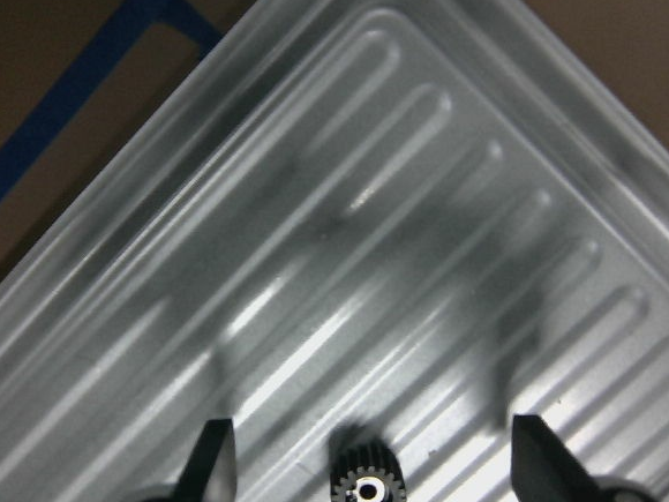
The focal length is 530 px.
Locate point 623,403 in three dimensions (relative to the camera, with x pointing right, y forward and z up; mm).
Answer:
(85, 157, -45)

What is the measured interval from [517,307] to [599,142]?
2.02 inches

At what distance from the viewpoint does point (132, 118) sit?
15.2cm

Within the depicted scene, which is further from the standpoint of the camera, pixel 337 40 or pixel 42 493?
pixel 42 493

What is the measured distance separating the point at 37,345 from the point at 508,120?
0.15m

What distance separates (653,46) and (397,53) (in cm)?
7.0

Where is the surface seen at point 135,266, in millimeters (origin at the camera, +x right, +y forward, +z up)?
(-58, 156, -4)

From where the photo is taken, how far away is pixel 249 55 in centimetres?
14.6

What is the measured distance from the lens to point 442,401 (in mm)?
159

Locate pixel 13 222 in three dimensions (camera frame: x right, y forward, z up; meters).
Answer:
(-0.095, 0.157, 0.009)

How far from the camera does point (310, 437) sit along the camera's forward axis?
16.1cm

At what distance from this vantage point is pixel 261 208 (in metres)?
0.15

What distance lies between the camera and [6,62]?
151mm

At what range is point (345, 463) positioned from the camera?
0.16 m

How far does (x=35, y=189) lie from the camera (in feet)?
0.51

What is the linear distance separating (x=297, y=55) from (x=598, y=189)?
0.09 meters

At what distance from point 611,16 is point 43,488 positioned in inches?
8.54

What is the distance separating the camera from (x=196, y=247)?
15.5 cm

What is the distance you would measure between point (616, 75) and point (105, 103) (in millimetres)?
144
